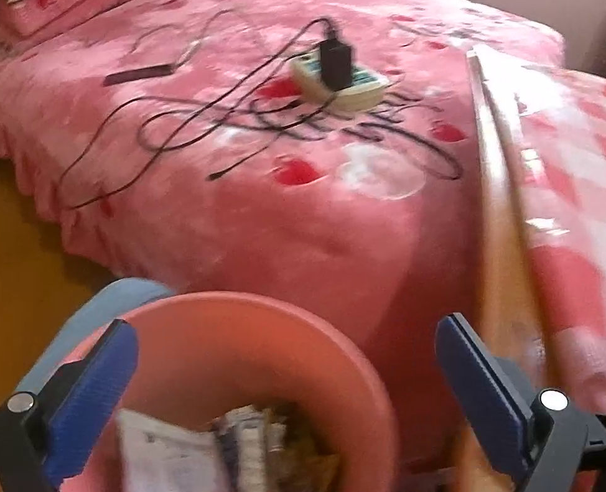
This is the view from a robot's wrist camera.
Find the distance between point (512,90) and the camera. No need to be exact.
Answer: roughly 13 in
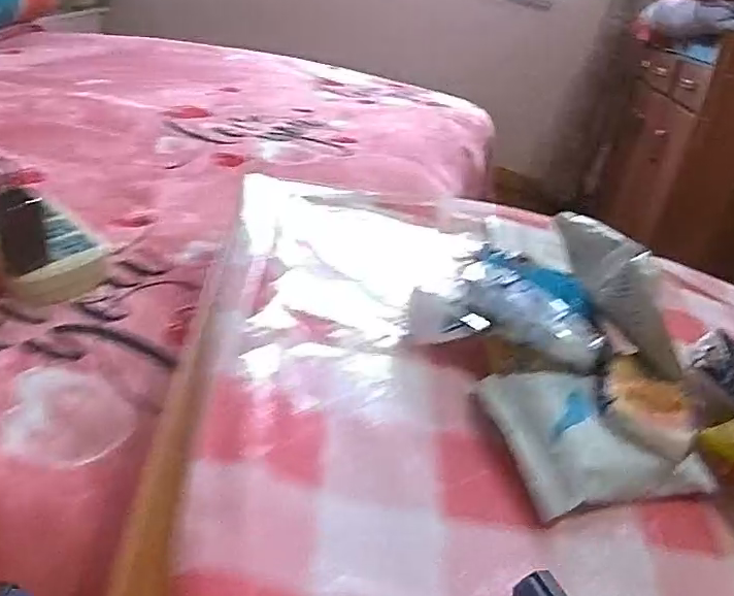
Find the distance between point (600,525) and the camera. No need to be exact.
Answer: roughly 11 in
